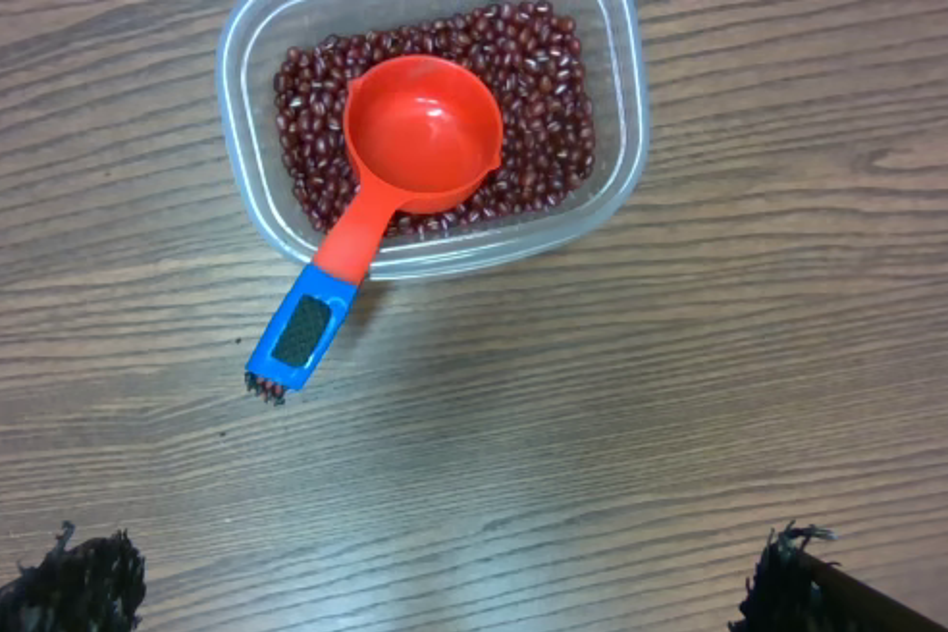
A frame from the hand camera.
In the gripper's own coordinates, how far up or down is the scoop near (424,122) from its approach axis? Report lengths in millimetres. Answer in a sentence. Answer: The gripper's vertical error to the scoop near (424,122), expressed in its own frame, is 46 mm up.
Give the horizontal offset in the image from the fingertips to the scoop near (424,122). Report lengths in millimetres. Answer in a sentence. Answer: Measured sideways from the fingers, the position of the scoop near (424,122) is 13 mm to the left.
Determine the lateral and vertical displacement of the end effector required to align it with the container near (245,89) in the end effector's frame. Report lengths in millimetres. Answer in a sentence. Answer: To line the gripper up with the container near (245,89) in its own frame, it should move 79 mm to the left and 61 mm up.
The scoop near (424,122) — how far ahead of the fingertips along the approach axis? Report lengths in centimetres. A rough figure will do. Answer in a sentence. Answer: Ignoring sideways offset, the scoop near (424,122) is ahead of the fingertips along the gripper's axis by 21 cm.
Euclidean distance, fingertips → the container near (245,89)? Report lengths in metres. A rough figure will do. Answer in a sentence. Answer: The separation between the fingertips and the container near (245,89) measures 0.21 m.
